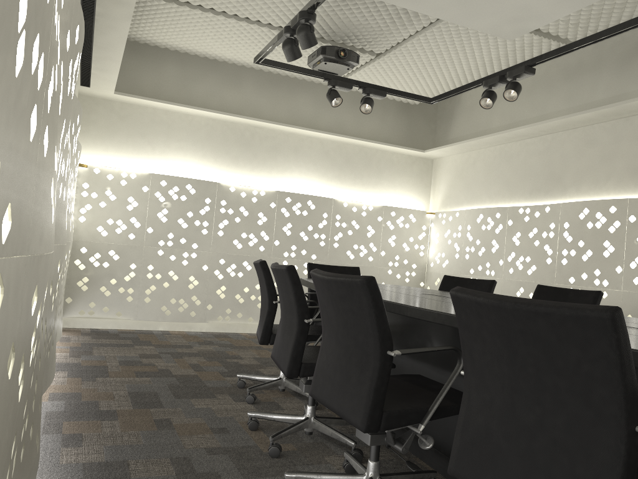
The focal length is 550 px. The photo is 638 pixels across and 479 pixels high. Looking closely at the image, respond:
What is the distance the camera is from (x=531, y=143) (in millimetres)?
4890

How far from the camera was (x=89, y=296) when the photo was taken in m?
4.71

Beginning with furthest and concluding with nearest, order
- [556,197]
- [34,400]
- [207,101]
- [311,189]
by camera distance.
[311,189], [207,101], [556,197], [34,400]

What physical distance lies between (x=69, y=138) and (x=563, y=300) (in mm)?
2651

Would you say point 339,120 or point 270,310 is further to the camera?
point 339,120

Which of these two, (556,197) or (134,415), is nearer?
(134,415)

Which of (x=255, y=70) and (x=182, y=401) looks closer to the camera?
(x=182, y=401)

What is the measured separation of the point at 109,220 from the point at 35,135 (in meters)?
4.37

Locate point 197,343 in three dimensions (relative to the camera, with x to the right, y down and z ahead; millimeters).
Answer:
(-1003, 859, 4575)

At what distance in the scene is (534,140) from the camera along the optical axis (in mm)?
4859

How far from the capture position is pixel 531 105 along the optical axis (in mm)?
4936

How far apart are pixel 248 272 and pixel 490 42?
2.86 metres

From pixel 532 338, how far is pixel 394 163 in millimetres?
5083

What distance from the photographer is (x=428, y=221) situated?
19.9ft

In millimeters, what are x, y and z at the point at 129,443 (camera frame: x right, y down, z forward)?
(-744, 803, 2174)

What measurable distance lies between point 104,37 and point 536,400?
129 inches

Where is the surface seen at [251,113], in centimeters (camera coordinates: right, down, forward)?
(-66, -123, 540)

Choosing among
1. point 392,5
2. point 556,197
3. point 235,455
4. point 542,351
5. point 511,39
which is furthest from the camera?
point 556,197

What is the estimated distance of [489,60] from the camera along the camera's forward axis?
444 centimetres

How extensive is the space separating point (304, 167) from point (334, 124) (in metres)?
0.57

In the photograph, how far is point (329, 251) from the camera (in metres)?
5.59

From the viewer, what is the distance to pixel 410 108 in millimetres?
6135

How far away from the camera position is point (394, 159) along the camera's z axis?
605 centimetres
